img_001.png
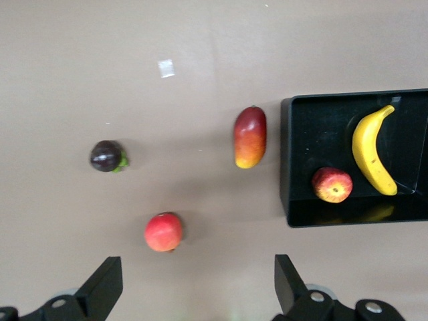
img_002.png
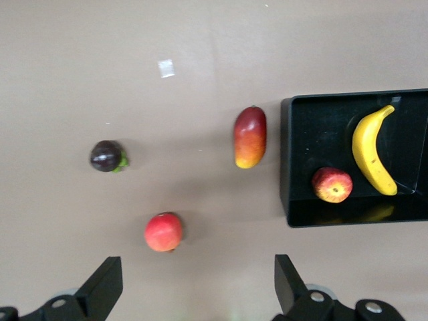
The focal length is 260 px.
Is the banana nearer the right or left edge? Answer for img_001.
right
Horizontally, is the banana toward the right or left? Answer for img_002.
right
